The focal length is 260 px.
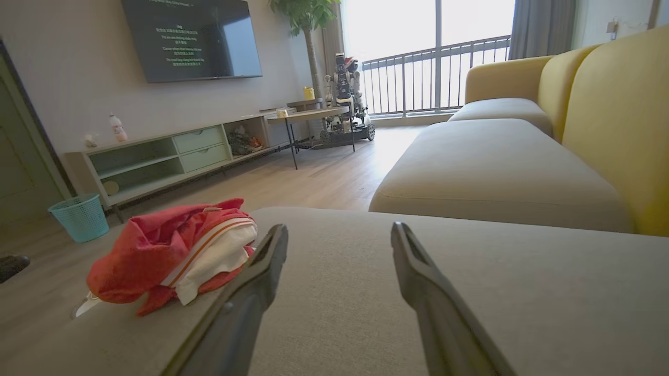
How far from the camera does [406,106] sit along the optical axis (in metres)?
3.398

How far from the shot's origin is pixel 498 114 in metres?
1.466

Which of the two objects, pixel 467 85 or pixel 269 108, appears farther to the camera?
pixel 269 108

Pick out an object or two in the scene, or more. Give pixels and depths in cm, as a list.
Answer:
- garment [172,250]: 30.2 cm

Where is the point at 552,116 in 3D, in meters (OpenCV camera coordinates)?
(1.150, -0.372, 1.332)

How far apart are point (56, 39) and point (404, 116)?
3.231 metres

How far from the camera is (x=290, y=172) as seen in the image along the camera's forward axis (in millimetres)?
2183

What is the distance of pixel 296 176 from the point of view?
6.694 ft

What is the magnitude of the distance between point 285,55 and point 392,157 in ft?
6.215

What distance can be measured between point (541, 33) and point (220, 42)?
2958 mm

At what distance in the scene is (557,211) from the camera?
509mm

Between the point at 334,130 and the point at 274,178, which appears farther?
the point at 334,130

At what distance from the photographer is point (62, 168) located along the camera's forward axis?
1492 mm

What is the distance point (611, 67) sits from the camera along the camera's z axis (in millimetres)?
737

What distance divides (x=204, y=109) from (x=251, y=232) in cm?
225.2

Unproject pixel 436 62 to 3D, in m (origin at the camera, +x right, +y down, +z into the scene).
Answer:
(1.209, -1.477, 3.036)

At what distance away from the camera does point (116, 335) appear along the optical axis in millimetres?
298

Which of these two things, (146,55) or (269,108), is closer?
(146,55)
